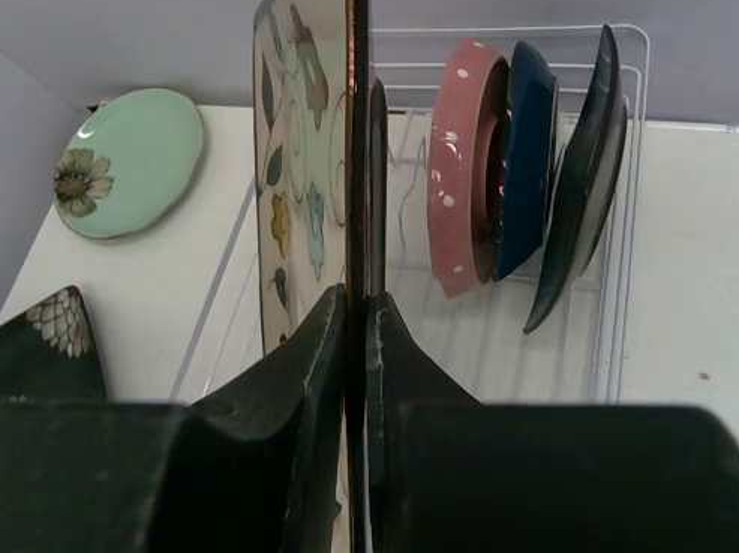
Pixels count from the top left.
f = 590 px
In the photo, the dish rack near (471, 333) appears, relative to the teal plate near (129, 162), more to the right.
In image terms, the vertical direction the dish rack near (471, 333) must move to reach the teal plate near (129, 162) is up.
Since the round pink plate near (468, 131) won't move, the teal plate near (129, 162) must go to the right in the image to meet it.
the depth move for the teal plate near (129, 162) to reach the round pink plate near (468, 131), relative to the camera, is closer
